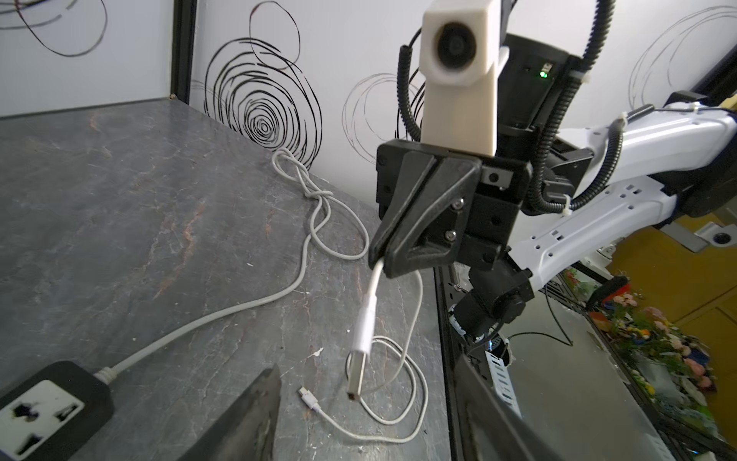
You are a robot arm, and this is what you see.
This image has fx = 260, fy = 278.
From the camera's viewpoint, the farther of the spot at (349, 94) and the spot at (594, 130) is the spot at (349, 94).
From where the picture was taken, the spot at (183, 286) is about 30 cm away.
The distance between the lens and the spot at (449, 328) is 45 cm.
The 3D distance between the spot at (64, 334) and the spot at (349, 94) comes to 59 cm.
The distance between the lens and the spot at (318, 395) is 28 cm.
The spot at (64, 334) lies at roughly 23 cm from the camera.
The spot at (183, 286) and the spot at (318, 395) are 19 cm apart.
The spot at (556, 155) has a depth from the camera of 27 cm.
